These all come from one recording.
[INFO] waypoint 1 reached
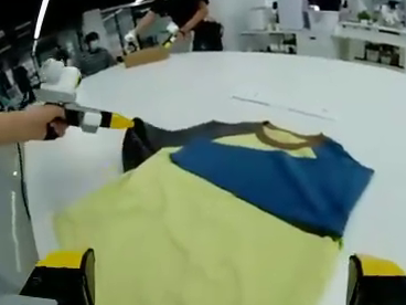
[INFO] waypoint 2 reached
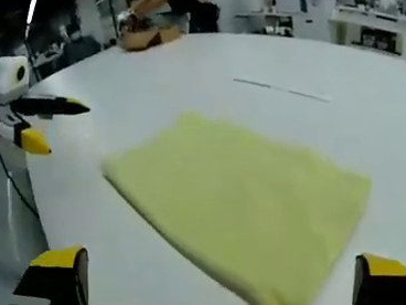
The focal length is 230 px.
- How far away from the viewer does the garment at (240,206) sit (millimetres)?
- Close to 273 millimetres.
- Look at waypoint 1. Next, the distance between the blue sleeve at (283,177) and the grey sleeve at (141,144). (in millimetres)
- Somewhere around 256 millimetres.
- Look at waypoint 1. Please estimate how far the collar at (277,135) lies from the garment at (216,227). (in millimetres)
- 220 millimetres or so.
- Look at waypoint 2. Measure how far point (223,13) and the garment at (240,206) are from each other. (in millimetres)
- 2821 millimetres or so.
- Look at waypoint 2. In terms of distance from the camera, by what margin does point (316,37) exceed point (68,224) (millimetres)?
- Roughly 1667 millimetres.
